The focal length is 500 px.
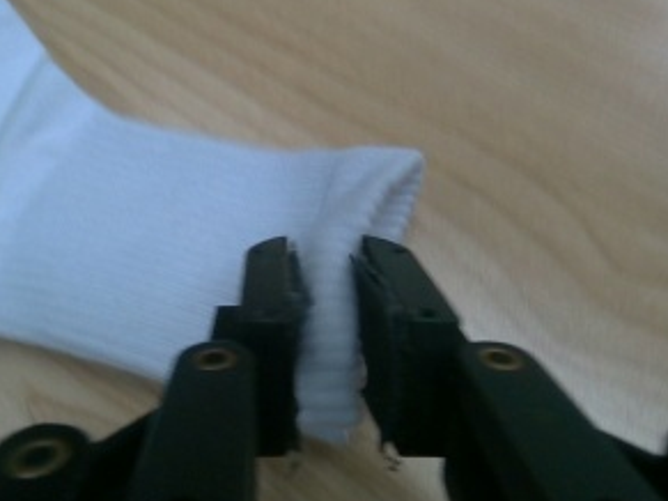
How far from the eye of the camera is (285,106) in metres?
0.161

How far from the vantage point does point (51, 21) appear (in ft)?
0.587

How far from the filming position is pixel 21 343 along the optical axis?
0.418 ft

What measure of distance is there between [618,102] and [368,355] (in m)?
0.121

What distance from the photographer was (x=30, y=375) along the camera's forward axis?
130mm

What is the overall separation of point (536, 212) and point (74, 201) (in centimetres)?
13.6

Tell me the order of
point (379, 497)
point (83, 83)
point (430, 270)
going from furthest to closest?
1. point (83, 83)
2. point (430, 270)
3. point (379, 497)

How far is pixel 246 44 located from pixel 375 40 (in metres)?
0.044

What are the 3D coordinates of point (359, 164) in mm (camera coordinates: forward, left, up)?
(135, -6, 23)

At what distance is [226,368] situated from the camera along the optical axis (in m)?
0.068

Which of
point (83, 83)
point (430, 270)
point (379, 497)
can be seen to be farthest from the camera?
point (83, 83)

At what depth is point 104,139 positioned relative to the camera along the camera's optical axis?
15.8 cm

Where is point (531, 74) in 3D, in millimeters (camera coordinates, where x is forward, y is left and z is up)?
(162, -61, 55)

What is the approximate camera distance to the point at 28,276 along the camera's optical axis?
133 mm

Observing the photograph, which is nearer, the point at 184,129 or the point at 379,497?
the point at 379,497

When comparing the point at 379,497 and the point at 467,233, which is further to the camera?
the point at 467,233

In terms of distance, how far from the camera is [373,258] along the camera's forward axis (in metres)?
0.096

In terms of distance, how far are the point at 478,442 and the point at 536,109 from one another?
0.121m

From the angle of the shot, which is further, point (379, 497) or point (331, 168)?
point (331, 168)

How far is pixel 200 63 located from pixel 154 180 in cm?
4.9

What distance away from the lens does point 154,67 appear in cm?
16.9

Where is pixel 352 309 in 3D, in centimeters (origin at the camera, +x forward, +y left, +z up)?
(9.7, -0.3, -1.1)

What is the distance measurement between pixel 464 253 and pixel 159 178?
92 mm
